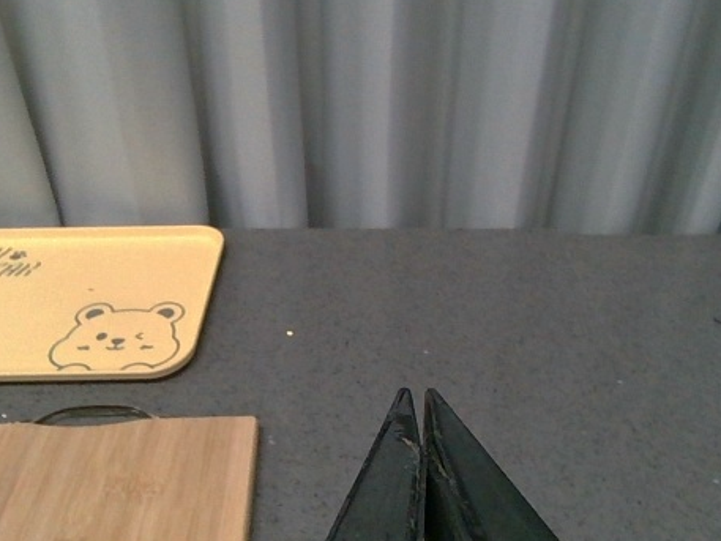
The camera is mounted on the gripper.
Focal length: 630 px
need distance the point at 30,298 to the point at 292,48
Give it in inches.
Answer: 13.7 inches
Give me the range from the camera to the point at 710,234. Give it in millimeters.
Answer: 689 millimeters
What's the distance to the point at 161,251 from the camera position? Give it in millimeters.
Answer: 649 millimeters
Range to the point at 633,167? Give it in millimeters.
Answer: 663 millimeters
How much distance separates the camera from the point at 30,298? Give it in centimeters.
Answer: 58.0 centimeters
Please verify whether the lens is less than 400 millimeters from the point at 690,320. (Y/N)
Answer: N
